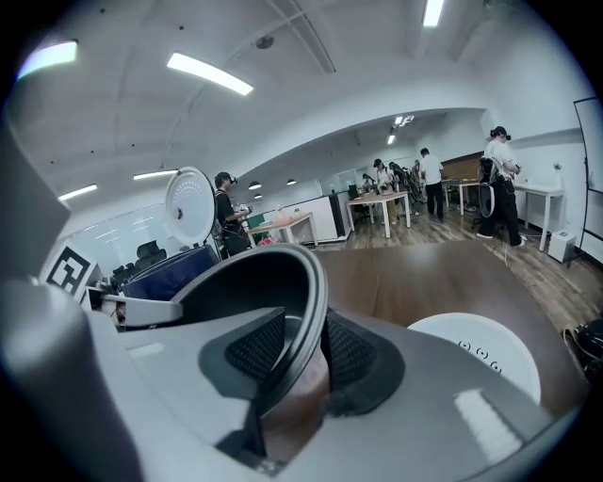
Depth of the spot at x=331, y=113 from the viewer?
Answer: 2089mm.
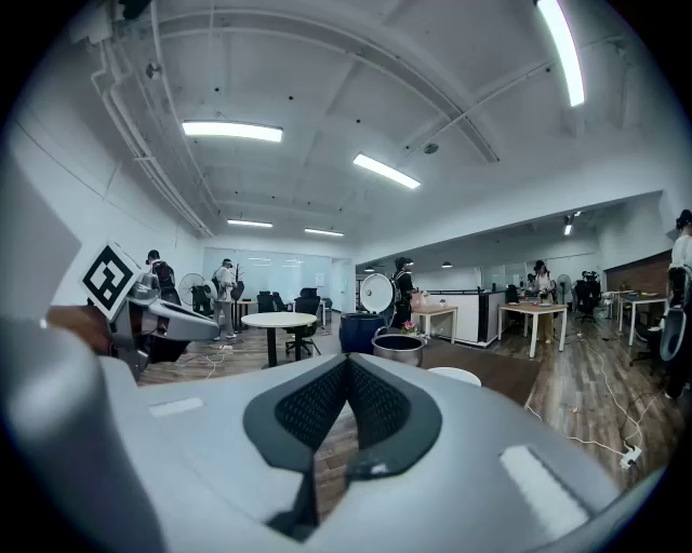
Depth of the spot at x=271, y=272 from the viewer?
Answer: 5374mm.
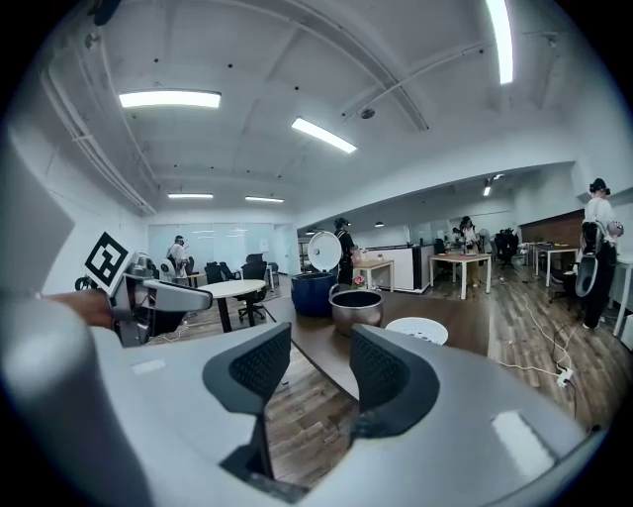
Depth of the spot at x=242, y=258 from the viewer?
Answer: 5134mm.
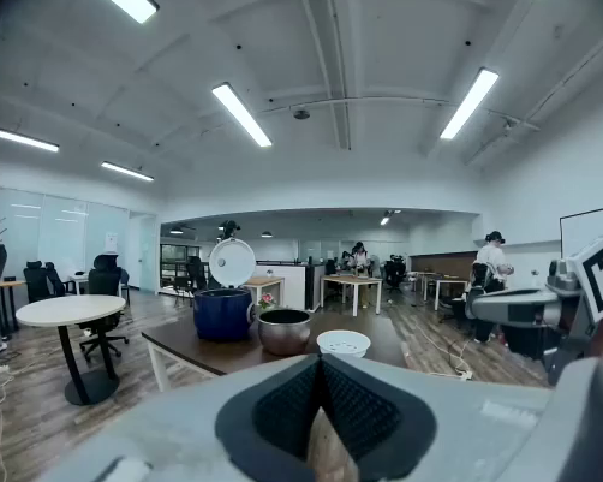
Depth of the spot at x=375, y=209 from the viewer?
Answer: 3366mm.
